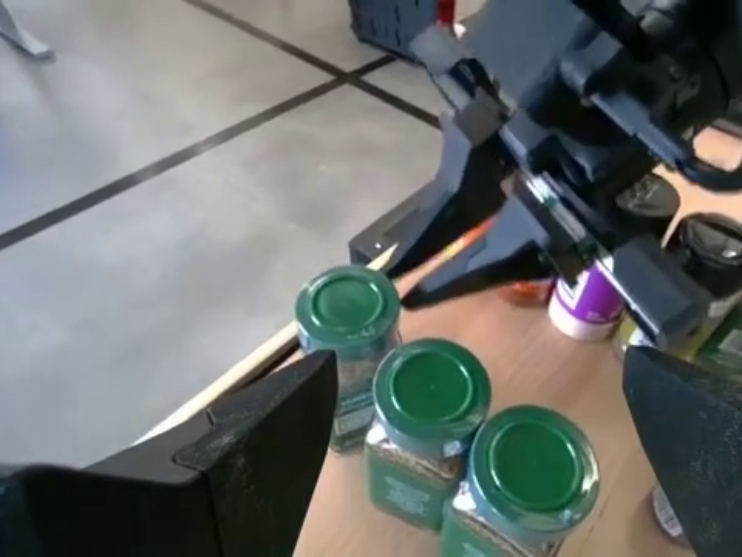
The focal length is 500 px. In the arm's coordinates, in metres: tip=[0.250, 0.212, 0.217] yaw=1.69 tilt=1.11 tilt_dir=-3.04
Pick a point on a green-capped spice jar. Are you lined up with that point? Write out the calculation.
Green-capped spice jar: at (527, 492)
Where the gripper would land if lowered vertically: (447, 530)
Error right in the image ≈ 0.024 m
Error up in the image ≈ 0.001 m
Image right, in the arm's axes = (cos(yaw), sin(yaw)) = (cos(1.69), sin(1.69)) = (-0.119, 0.993)
Image up, in the arm's axes = (-sin(yaw), cos(yaw)) = (-0.993, -0.119)
Move = error right × image right + error up × image up = 0.024 × (-0.119, 0.993) + 0.001 × (-0.993, -0.119) = (-0.004, 0.024) m
New position = tip + move = (0.250, 0.212) + (-0.004, 0.024) = (0.246, 0.236) m
Distance to move = √((-0.004)² + 0.024²) = 0.024 m
Lined up (within 0.02 m)? 0.024 ≥ 0.02, so no
